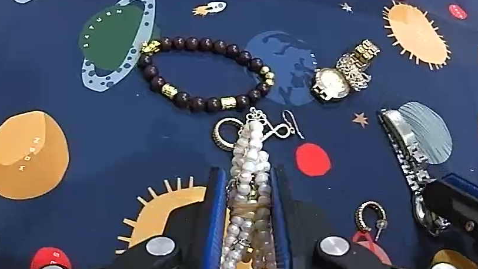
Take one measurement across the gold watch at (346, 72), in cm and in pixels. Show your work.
True span ≈ 2.3 cm
Edge pixels: (338, 59), (357, 90)
Span in pixels = √((357 - 338)² + (90 - 59)²) = 36 px
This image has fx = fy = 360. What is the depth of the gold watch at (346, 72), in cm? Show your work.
Depth = focal length × true span / span in pixels = 360 × 2.3 / 36 = 23.0 cm
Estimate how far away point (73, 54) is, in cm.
18.7
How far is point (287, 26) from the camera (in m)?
0.238
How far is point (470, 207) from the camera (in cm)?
14.7
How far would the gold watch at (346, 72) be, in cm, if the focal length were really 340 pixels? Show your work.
Depth = focal length × true span / span in pixels = 340 × 2.3 / 36 = 21.7 cm
